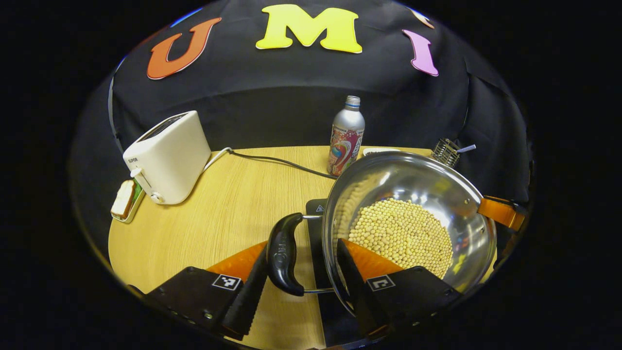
For this image, determine the depth of pixel (405, 278). Answer: Around 2.5 inches.
How much distance separates the camera from pixel (256, 265)? Answer: 3.9 inches.
checking depth order, pixel (227, 194) or pixel (339, 79) nearer the camera? Answer: That's pixel (227, 194).
how far pixel (256, 265) from pixel (203, 222) Answer: About 7.7 inches, straight-line.
Camera distance of pixel (255, 231)? Answer: Pixel (255, 231) sits about 8.8 inches away.
What's the as-the-crow-flies distance from pixel (227, 194) to pixel (255, 231)? Answer: My estimate is 4.6 inches.
Pixel (203, 222) or pixel (288, 274), farther from camera? Answer: Pixel (203, 222) is further.
Between pixel (405, 278) and pixel (339, 79), what's the distance? Answer: Around 21.3 inches.
